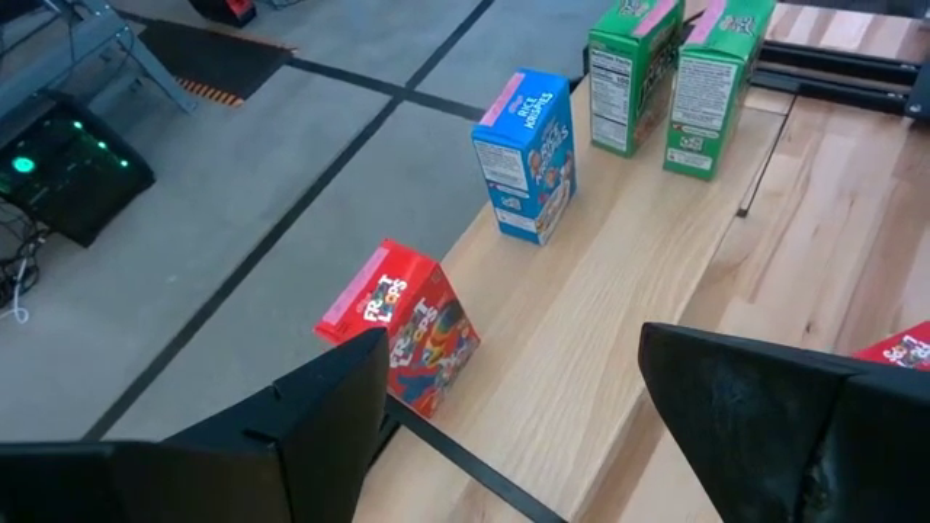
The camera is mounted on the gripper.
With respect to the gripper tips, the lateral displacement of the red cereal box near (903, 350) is 29.4 centimeters right.
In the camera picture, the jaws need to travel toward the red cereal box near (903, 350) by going down.
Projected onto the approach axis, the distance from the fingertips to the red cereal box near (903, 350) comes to 19.2 centimeters.
